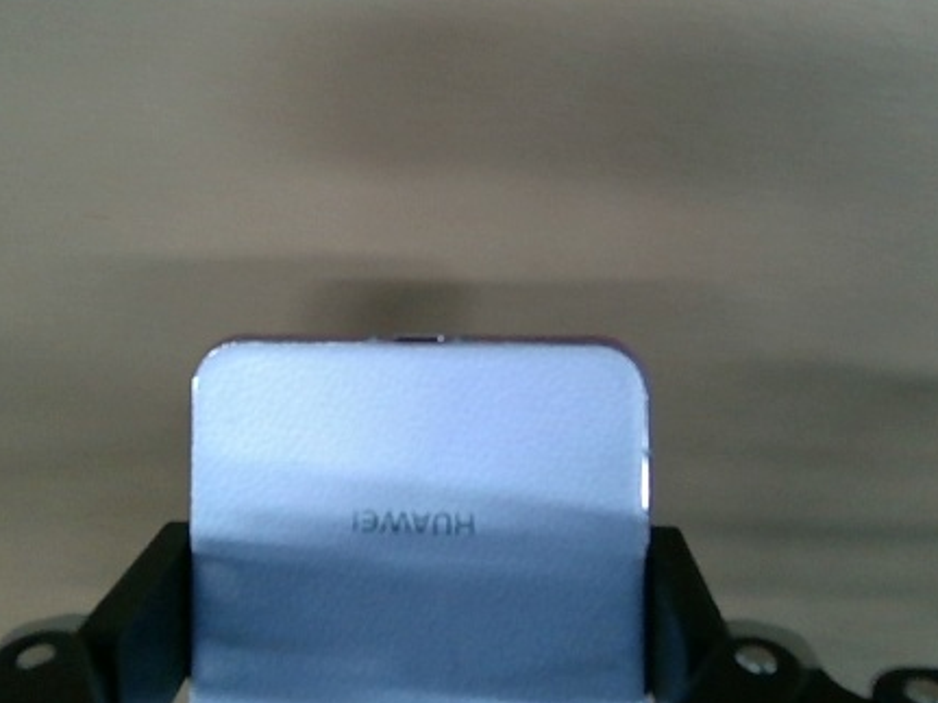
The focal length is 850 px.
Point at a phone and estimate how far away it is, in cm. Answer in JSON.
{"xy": [421, 512], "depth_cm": 13.5}
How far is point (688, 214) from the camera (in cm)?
19.3
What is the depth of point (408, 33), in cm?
17.6
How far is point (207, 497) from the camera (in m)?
0.137
